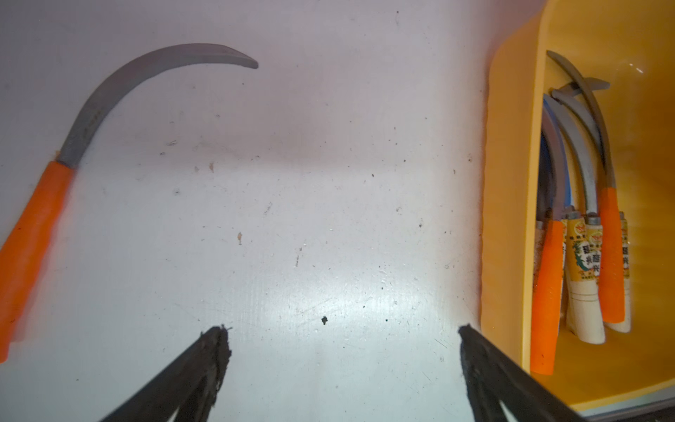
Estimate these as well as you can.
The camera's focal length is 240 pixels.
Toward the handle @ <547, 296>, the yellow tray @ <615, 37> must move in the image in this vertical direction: down.
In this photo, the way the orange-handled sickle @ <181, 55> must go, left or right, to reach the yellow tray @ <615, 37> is right.
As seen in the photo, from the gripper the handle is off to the right.
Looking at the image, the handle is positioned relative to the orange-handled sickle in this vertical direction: down.
